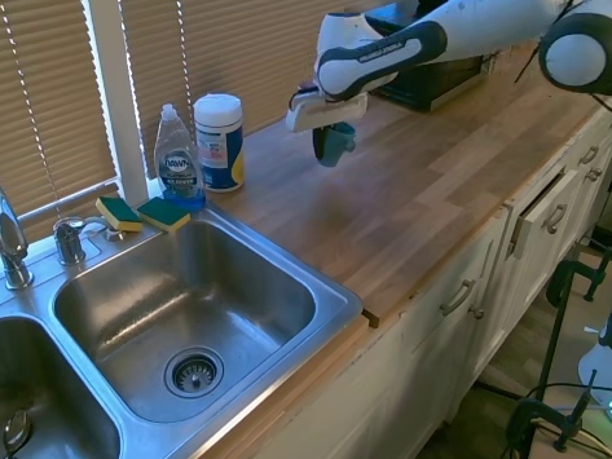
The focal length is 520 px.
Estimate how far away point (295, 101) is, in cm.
109.1
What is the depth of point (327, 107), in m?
1.13
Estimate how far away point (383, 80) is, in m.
1.00
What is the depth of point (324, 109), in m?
1.13
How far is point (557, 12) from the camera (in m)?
0.72
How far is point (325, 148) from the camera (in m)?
1.21
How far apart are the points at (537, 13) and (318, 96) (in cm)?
46.4
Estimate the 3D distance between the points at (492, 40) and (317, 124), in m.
0.43
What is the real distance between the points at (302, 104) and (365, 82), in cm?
20.0
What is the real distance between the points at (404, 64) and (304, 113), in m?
0.29
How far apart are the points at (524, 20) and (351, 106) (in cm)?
46.6
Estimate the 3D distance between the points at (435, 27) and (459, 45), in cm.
4.8
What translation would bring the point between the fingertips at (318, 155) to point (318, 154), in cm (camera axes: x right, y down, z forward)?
-0.2, -0.3, -2.0
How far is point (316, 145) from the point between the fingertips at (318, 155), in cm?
3.6
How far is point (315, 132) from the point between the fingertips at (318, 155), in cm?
7.1
